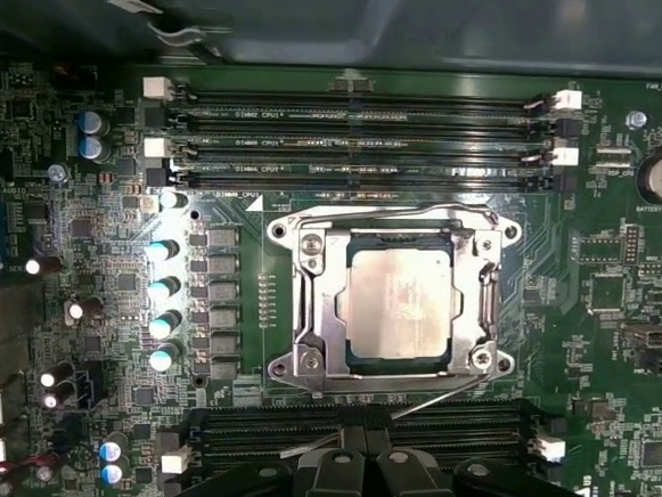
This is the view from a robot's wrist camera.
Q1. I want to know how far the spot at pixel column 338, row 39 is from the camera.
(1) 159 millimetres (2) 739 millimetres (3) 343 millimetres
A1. (1) 159 millimetres

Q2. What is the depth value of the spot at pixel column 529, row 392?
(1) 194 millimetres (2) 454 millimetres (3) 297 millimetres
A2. (1) 194 millimetres

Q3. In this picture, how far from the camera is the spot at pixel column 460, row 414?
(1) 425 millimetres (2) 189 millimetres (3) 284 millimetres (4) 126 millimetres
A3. (2) 189 millimetres

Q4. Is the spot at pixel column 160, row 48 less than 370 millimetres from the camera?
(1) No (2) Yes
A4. (2) Yes

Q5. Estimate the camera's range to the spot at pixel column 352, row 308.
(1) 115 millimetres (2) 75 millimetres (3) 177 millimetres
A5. (3) 177 millimetres

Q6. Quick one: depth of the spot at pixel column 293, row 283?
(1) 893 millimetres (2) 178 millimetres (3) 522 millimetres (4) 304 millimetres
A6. (2) 178 millimetres

